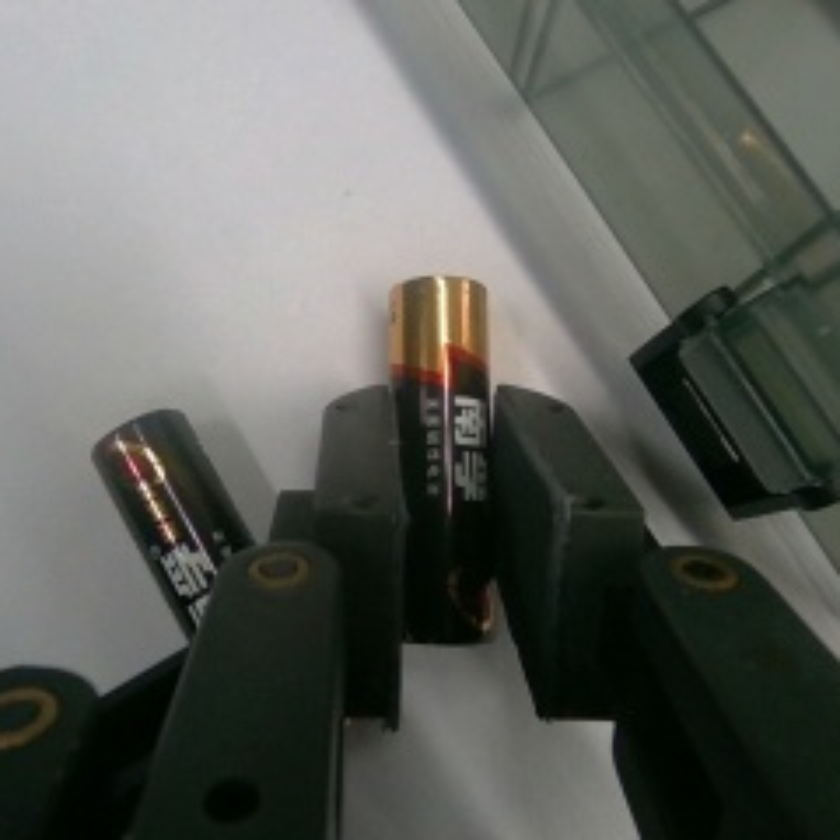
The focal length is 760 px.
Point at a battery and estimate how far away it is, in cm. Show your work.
Location: (148, 460)
Edge pixels: (135, 541), (224, 493)
Span in pixels = sqrt((224 - 135)**2 + (541 - 493)**2) = 101 px
Physical span ~ 1.3 cm
Distance = focal length * physical span / span in pixels = 760 * 1.3 / 101 = 9.8 cm
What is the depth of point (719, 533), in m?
0.11
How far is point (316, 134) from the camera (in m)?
0.12
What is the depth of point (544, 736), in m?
0.11
